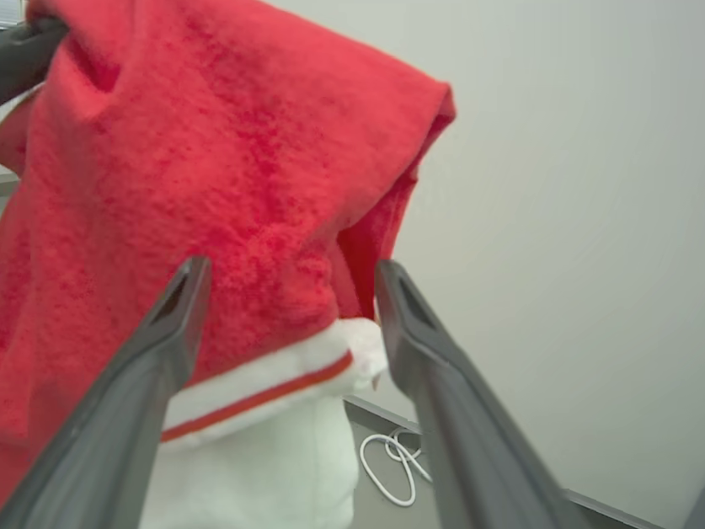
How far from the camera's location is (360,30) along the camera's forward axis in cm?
62.9

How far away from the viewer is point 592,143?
0.553 m

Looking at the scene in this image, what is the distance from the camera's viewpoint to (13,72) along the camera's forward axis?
0.099m

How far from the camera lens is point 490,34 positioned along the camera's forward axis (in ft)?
1.844

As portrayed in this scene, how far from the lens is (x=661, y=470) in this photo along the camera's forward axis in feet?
2.085

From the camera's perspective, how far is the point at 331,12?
642 mm

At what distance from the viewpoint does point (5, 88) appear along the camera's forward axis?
10.0 cm

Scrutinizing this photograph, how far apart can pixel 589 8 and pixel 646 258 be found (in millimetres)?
316

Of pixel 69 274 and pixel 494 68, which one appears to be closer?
pixel 69 274

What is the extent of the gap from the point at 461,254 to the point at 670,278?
257 millimetres

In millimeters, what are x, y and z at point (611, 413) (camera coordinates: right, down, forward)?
(370, 214, 642)

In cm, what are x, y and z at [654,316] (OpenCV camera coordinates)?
(39.1, 6.7, 58.3)

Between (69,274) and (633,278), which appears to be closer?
(69,274)

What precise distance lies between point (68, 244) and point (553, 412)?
729 mm

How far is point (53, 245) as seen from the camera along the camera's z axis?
0.102m

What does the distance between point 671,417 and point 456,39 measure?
23.47 inches

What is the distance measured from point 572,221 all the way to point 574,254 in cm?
4.6

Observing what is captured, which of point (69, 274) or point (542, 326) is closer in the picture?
point (69, 274)

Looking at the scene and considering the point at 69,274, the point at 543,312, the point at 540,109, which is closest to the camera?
the point at 69,274

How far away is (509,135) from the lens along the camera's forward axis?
0.590 metres

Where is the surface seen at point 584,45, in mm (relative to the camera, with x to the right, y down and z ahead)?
(282, -268, 524)

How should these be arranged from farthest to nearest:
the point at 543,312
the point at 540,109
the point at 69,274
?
the point at 543,312 > the point at 540,109 > the point at 69,274

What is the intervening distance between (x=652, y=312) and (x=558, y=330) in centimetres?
11.4
